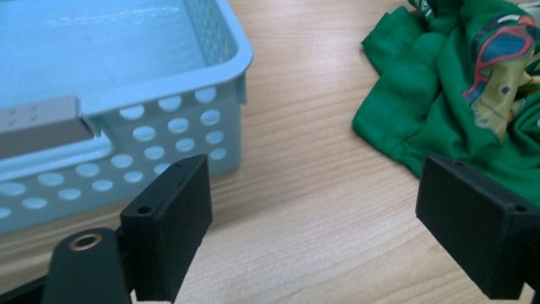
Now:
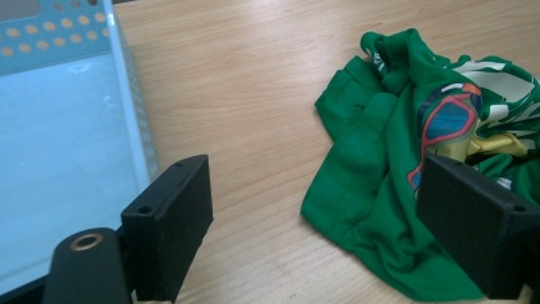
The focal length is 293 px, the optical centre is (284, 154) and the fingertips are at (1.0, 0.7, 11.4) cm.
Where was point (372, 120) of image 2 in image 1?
[421, 53]
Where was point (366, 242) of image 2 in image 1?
[418, 152]
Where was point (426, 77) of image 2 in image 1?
[482, 8]
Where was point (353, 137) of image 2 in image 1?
[402, 68]
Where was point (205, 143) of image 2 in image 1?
[256, 66]
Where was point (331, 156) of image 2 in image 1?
[380, 84]
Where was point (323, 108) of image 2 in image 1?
[370, 45]
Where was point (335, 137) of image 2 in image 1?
[382, 71]
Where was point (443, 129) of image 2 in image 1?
[499, 52]
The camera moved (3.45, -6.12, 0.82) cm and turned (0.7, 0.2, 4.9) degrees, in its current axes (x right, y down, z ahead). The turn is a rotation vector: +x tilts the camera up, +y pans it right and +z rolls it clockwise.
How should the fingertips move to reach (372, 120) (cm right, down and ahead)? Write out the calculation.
In image 1: (421, 53)
Lens distortion: small
Without the rotation = (421, 53) rotated by (-0.7, -0.2, -4.9) degrees = (410, 46)
Shift in y = 46 − 120 = -74 px
Pixels from centre = 46 − 154 = -108 px
Depth = (focal length × move down − pixels from centre × move ahead) ÷ shift = (293 × (-6.12) − (-108) × 0.82) ÷ (-74) = (-1793.16 − (-88.56)) ÷ (-74) = -1704.6 ÷ (-74) = 23.0 cm
Right of the camera = (x − centre x) × depth ÷ focal length = (372 − 284) × 23.0 ÷ 293 = 6.9 cm
Down from the camera = (y − centre y) × depth ÷ focal length = (120 − 154) × 23.0 ÷ 293 = -2.7 cm
Offset = (right, down, depth) − fingertips = (6.9, -2.7, 23.0) − (1.0, 0.7, 11.4) = (5.9, -3.4, 11.6) cm
Between the fingers? no
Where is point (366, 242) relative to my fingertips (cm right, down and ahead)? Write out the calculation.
In image 1: (418, 152)
Lens distortion: small
Without the rotation = (418, 152) rotated by (-0.7, -0.2, -4.9) degrees = (416, 144)
Shift in y = 144 − 242 = -98 px
Pixels from centre = 144 − 154 = -10 px
Depth = (focal length × move down − pixels from centre × move ahead) ÷ shift = (293 × (-6.12) − (-10) × 0.82) ÷ (-98) = (-1793.16 − (-8.2)) ÷ (-98) = -1784.96 ÷ (-98) = 18.2 cm
Right of the camera = (x − centre x) × depth ÷ focal length = (366 − 284) × 18.2 ÷ 293 = 5.1 cm
Down from the camera = (y − centre y) × depth ÷ focal length = (242 − 154) × 18.2 ÷ 293 = 5.5 cm
Offset = (right, down, depth) − fingertips = (5.1, 5.5, 18.2) − (1.0, 0.7, 11.4) = (4.1, 4.8, 6.8) cm
Between the fingers? no
